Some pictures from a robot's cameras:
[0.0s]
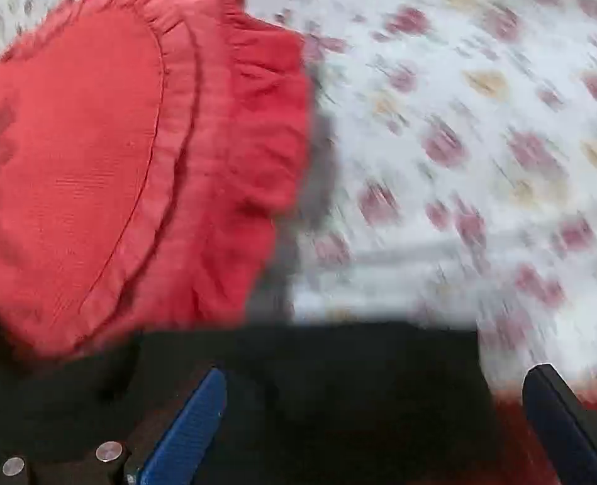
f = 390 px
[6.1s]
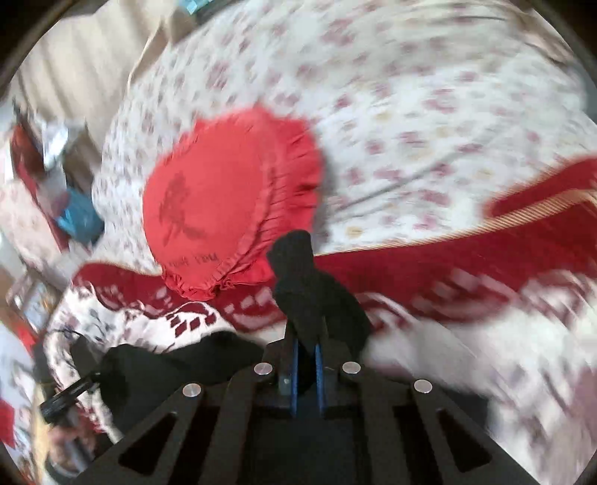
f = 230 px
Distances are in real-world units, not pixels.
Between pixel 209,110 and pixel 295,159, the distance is 249mm.
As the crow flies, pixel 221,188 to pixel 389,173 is 255mm.
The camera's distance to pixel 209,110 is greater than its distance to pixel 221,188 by 53mm.
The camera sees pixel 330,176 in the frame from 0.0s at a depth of 272mm.
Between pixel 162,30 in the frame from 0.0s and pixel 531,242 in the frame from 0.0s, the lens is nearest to pixel 162,30 in the frame from 0.0s.
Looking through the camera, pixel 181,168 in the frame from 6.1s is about 323mm away.
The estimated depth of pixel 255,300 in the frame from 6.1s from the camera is 313mm.
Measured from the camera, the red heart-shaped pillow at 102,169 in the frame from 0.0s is 211mm away.
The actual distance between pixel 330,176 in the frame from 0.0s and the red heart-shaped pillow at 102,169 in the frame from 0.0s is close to 155mm.
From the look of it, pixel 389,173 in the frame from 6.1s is 317mm from the camera.
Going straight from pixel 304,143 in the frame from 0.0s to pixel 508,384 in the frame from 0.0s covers 218mm.
